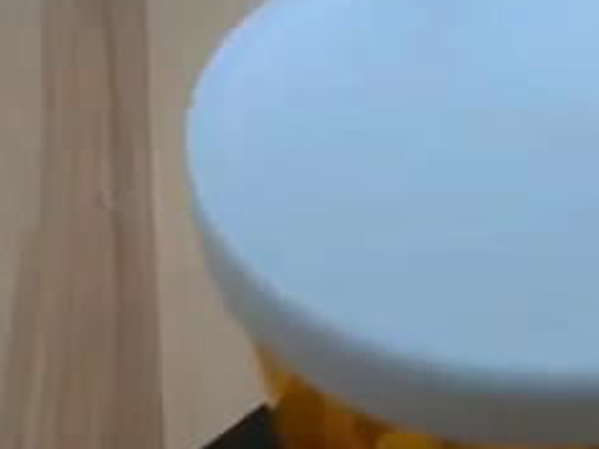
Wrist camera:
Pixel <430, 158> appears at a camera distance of 5.4 centimetres.
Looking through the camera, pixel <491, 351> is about 4.5 centimetres away.
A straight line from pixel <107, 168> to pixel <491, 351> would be 9.4 centimetres long.
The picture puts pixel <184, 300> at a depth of 11.2 centimetres.
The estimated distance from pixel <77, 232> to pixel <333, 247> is 7.8 centimetres.
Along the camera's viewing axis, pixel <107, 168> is 12.9 centimetres out.
